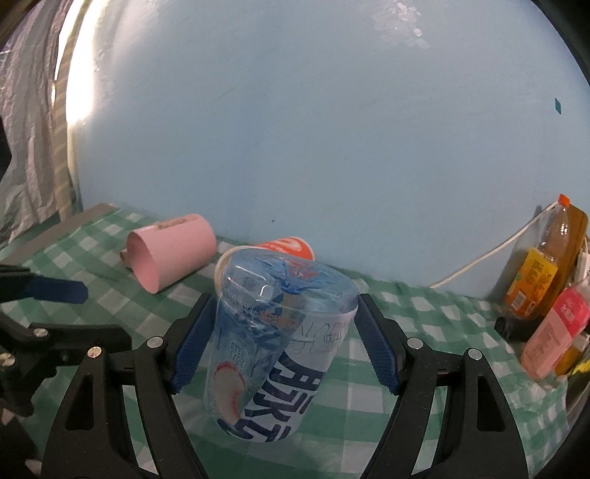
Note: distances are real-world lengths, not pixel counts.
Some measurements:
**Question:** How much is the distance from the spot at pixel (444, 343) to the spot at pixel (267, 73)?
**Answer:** Approximately 44.0 centimetres.

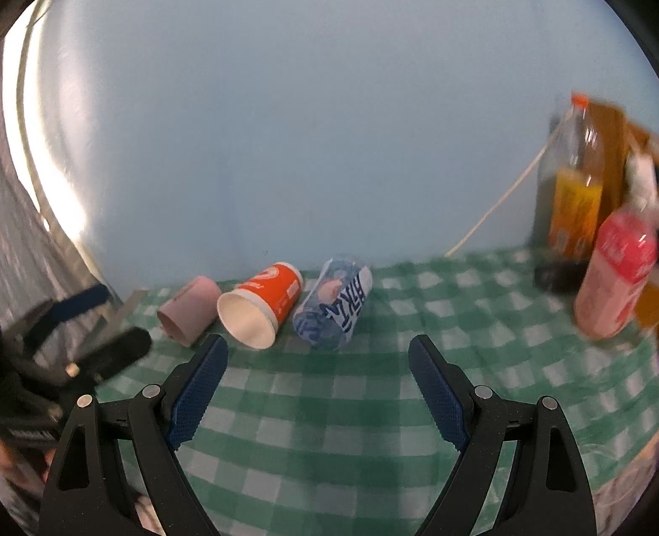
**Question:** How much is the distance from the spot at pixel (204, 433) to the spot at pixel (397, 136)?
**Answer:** Approximately 43.0 centimetres.

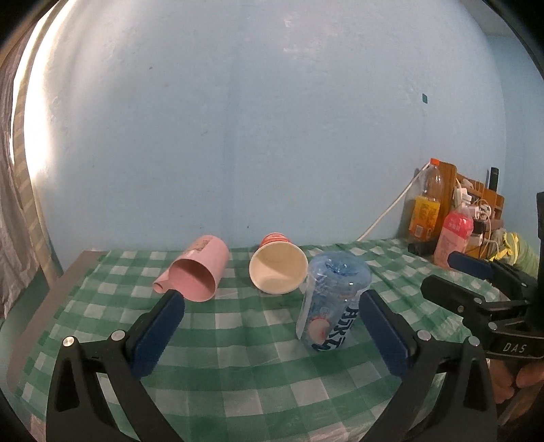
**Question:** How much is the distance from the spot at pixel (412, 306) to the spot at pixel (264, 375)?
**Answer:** Approximately 27.6 centimetres.

